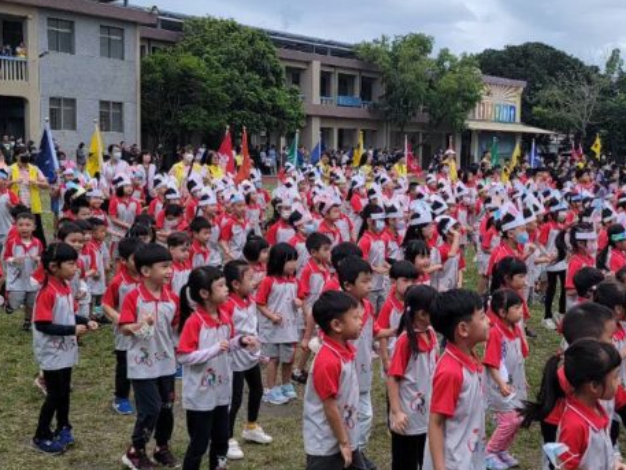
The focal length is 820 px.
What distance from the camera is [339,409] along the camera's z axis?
15.4 feet

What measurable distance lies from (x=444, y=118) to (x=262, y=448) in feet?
129

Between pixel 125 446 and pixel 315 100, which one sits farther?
pixel 315 100

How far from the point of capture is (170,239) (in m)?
7.67

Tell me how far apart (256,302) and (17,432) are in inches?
88.4

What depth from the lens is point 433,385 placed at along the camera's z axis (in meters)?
4.19

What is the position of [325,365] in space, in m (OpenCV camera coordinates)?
(0.08, 0.74, 4.70)

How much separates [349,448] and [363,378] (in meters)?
1.63

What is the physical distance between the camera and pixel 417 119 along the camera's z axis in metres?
46.7

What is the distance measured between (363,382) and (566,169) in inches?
792

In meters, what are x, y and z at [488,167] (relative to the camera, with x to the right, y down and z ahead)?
(5.51, -2.10, 25.16)

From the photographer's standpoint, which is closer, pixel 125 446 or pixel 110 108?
pixel 125 446

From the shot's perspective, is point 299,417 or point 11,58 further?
point 11,58

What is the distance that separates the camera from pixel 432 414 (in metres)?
4.16

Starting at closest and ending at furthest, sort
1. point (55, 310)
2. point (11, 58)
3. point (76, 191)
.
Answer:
point (55, 310)
point (76, 191)
point (11, 58)

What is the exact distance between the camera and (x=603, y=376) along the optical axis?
369 cm

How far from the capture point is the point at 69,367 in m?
6.66

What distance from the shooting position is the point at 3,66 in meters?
30.1

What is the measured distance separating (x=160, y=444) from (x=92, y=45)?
28.2 metres

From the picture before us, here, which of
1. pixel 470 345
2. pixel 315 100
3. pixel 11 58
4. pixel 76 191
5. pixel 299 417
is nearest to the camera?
pixel 470 345

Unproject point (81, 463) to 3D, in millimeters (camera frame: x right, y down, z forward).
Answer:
(-1752, 1755, 6528)

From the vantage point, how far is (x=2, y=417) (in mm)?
7565

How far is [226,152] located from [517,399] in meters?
14.1
